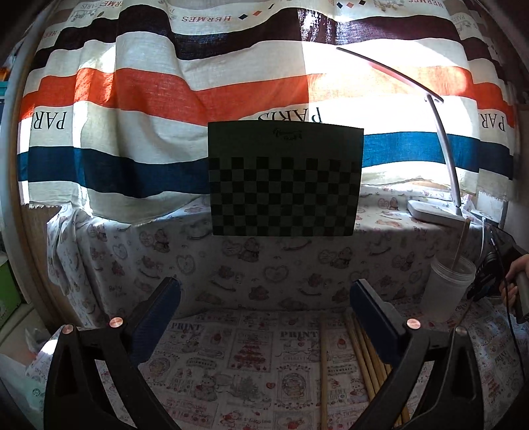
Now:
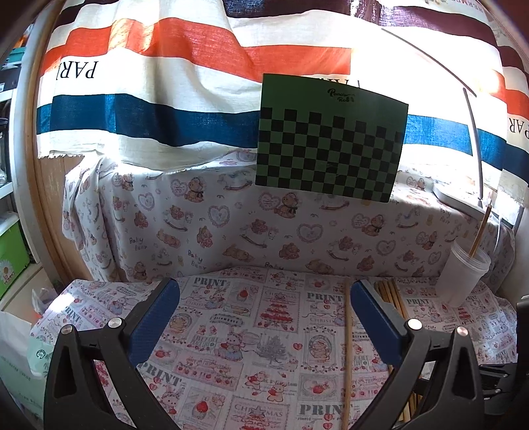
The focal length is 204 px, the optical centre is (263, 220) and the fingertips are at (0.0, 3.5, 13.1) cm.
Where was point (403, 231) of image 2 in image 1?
[376, 258]
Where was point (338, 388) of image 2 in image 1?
[314, 422]
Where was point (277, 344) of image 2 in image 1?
[250, 384]
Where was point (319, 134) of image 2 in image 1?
[268, 178]
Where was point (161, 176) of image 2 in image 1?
[129, 228]
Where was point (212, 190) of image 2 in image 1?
[176, 241]
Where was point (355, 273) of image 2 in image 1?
[331, 305]
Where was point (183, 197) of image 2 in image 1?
[152, 248]
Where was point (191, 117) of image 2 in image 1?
[151, 170]
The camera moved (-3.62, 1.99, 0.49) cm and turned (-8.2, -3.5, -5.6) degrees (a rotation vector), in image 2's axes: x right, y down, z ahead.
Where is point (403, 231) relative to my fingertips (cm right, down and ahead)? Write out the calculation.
Same point in image 1: (376, 258)
Lens distortion: too large to triangulate
Depth by eye ≈ 26.6 cm
Right of the camera ≈ 22.3 cm
Down from the camera ≈ 1.6 cm
Offset = (right, down, depth) − fingertips = (22.3, 1.6, 26.6) − (0.0, 3.5, 13.1) = (22.3, -1.9, 13.5) cm
Would the fingertips close on that exact spot? no
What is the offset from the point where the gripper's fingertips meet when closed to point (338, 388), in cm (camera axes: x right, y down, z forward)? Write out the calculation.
Same point in image 1: (314, 422)
Lens distortion: too large to triangulate
Depth by eye ≈ 14.5 cm
Right of the camera ≈ 7.7 cm
Down from the camera ≈ 17.2 cm
Offset = (right, down, depth) − fingertips = (7.7, 17.2, 14.5) − (0.0, 3.5, 13.1) = (7.7, 13.7, 1.4) cm
Would the fingertips close on that exact spot? no
